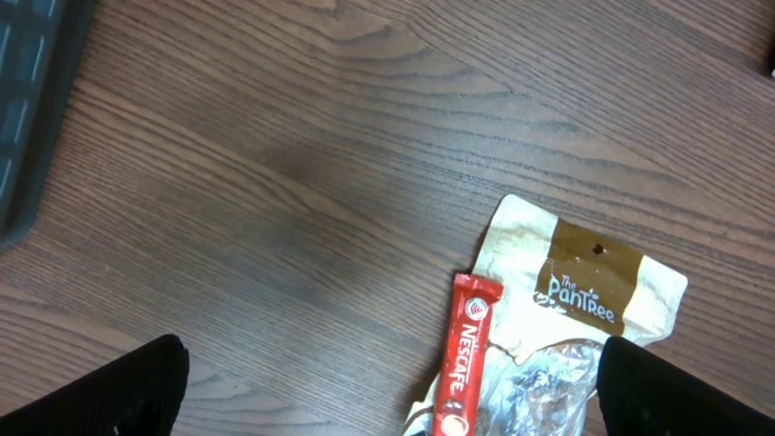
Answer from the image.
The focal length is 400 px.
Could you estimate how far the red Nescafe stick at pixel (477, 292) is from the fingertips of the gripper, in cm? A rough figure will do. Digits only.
19

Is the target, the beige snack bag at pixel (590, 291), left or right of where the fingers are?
right

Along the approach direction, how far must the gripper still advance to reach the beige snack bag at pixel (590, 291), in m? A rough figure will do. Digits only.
0.16

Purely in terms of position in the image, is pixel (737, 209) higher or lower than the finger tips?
higher

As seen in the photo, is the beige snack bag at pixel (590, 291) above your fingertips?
yes

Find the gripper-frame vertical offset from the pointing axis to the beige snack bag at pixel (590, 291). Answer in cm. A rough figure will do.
10 down

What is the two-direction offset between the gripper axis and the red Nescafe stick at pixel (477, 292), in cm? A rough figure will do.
6 to the right and 10 down

